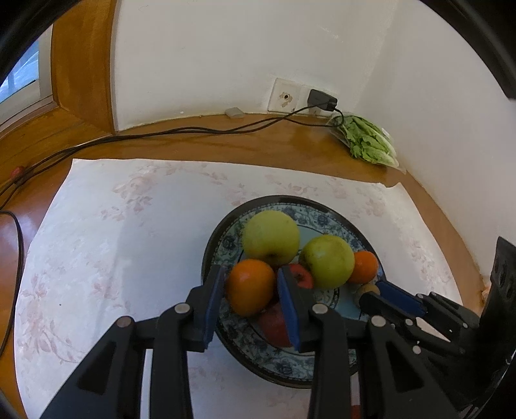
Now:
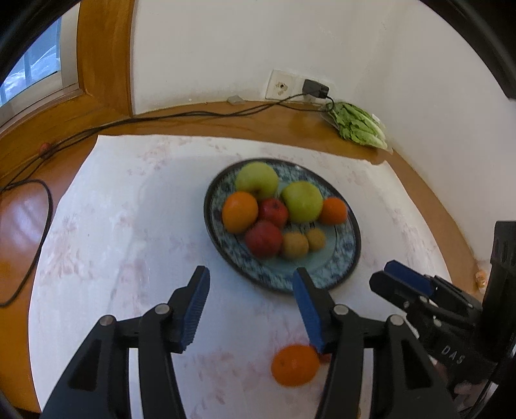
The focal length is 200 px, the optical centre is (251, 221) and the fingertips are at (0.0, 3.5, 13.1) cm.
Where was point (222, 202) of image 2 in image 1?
[226, 267]
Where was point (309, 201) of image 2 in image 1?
[339, 265]
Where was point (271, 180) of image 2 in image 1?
[291, 239]
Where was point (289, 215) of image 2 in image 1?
[315, 283]
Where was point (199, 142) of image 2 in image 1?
[192, 169]
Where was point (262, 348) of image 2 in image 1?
out of view
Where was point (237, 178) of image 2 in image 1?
[244, 231]
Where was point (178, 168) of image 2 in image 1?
[165, 208]
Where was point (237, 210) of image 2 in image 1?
[247, 287]
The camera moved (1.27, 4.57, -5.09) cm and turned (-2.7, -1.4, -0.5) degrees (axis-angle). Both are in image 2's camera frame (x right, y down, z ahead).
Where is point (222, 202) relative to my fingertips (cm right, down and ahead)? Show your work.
Match in image 1: (226, 267)
Lens distortion: small
Without the rotation = (226, 267) rotated by (2.7, 1.4, 0.5) degrees = (231, 257)
Disparity in y = 257 - 202 = 55 px
Pixels from centre = 257 - 221 = 36 px
Depth = (focal length × move down - pixels from centre × move ahead) / disparity = (200 × 4.57 - 36 × (-5.09)) / 55 = (914 - (-183.24)) / 55 = 1097.24 / 55 = 19.9 cm
Right of the camera = (x - centre x) × depth / focal length = (222 - 251) × 19.9 / 200 = -2.9 cm
Down from the camera = (y - centre y) × depth / focal length = (202 - 221) × 19.9 / 200 = -1.9 cm
From the fingertips = (right, down, depth) - fingertips = (-2.9, -1.9, 19.9) - (0.0, 3.5, 13.1) = (-2.9, -5.4, 6.8) cm
Is that point where the fingertips would close? no
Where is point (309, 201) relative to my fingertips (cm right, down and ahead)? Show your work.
Match in image 1: (339, 265)
Lens distortion: too large to triangulate
Estimated depth ≈ 18.3 cm
Right of the camera ≈ 5.5 cm
Down from the camera ≈ -1.9 cm
From the fingertips = (right, down, depth) - fingertips = (5.5, -1.9, 18.3) - (0.0, 3.5, 13.1) = (5.5, -5.4, 5.2) cm
Is that point where the fingertips would close? no
